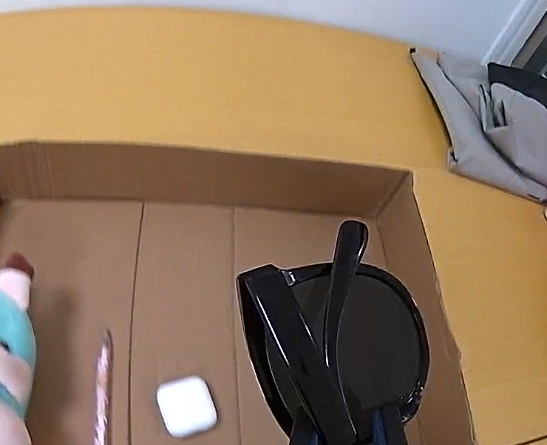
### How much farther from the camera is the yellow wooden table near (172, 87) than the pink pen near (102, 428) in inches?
Just about 11.3 inches.

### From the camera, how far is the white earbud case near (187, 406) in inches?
About 13.2 inches.

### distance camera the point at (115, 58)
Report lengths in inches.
It's 24.6 inches away.

